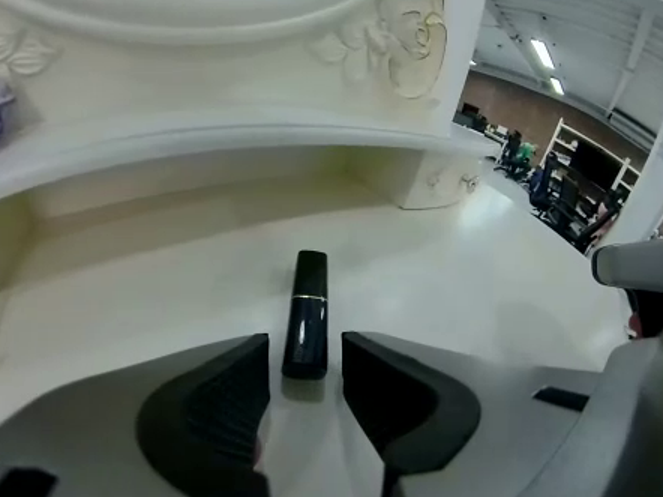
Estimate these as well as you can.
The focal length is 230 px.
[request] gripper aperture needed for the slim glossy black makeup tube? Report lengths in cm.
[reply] 2cm
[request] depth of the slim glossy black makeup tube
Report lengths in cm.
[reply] 11cm
